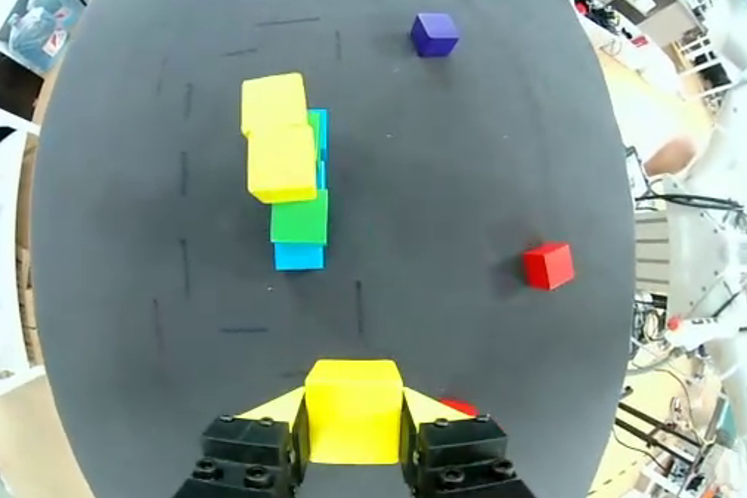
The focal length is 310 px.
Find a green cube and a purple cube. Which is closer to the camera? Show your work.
Green cube: at (300, 222), depth ≈ 16.3 cm
Purple cube: at (434, 34), depth ≈ 19.0 cm
Compare the depths: 16.3 < 19.0
Closer to the camera: green cube
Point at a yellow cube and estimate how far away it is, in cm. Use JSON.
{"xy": [281, 152], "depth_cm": 13.0}
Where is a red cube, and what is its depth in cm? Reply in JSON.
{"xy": [549, 266], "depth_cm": 20.8}
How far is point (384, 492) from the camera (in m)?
0.238
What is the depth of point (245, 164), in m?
0.214
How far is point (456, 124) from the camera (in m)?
0.226
